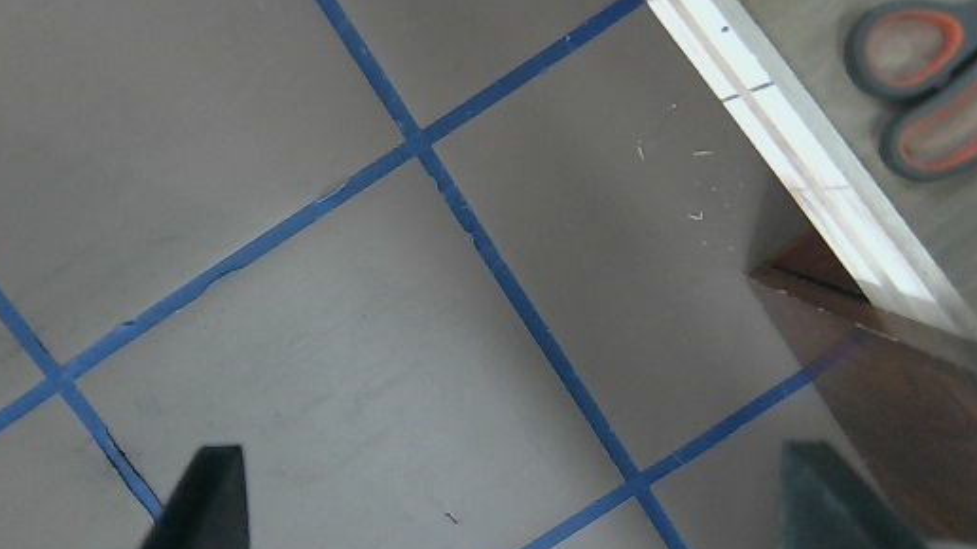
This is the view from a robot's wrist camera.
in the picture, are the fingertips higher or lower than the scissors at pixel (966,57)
The fingertips are lower in the picture.
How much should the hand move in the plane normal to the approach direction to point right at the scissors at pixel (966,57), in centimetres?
It's 19.7 cm to the right and 6.8 cm up in the gripper's frame.
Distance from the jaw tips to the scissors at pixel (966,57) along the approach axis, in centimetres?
Something like 23.0 cm.
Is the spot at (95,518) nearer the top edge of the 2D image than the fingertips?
No.
